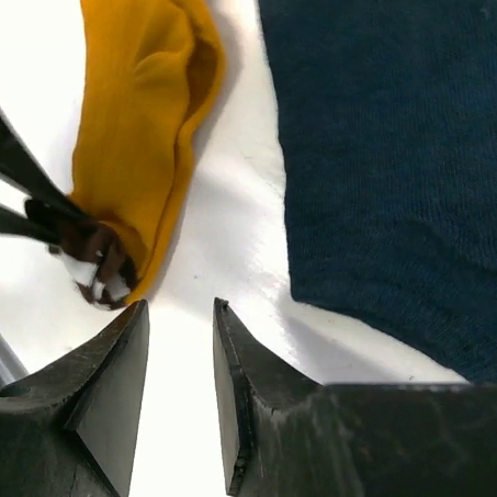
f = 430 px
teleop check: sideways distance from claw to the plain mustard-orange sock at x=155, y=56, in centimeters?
left by 1.5 centimeters
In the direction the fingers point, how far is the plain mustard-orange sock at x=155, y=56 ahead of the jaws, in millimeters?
about 126 millimeters
